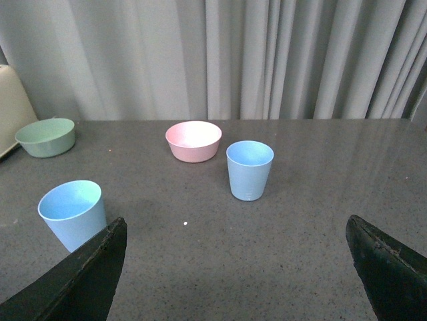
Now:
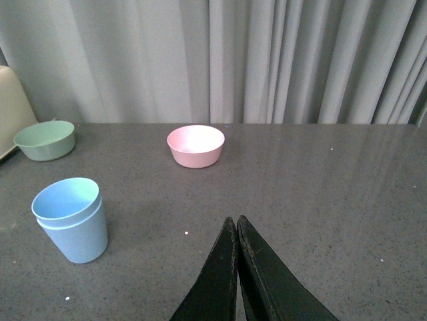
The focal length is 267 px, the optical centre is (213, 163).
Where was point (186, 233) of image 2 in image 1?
[185, 223]
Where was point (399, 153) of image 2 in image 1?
[393, 146]
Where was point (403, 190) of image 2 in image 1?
[396, 181]
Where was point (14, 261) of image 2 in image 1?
[18, 252]
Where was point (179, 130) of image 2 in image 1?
[177, 126]
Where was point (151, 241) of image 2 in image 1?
[151, 231]
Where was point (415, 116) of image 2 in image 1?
[409, 110]
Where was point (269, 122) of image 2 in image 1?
[265, 117]
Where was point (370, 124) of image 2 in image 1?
[364, 118]
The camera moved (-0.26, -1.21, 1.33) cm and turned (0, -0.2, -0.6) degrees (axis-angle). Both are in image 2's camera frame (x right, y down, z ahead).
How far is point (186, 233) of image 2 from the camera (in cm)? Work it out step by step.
Match in image 1: (185, 223)
Lens distortion: small
With the camera's turn undone = (185, 223) rotated by (0, 0.2, 0.6) degrees = (185, 223)
Parallax in y = 223 - 233 = -10 px
Pixels from centre = 223 - 163 = 60 px
Depth = (focal length * move down - pixels from centre * move ahead) / parallax = (267 * (-1.21) - 60 * 1.33) / (-10) = (-323.07 - 79.8) / (-10) = -402.87 / (-10) = 40.3 cm
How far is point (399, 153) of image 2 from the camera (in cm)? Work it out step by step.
Match in image 1: (393, 146)
Lens distortion: small
With the camera's turn undone = (393, 146) rotated by (0, 0.2, 0.6) degrees = (395, 148)
Parallax in y = 148 - 153 = -5 px, too small to triangulate
Depth by eye ≈ 59.9 cm
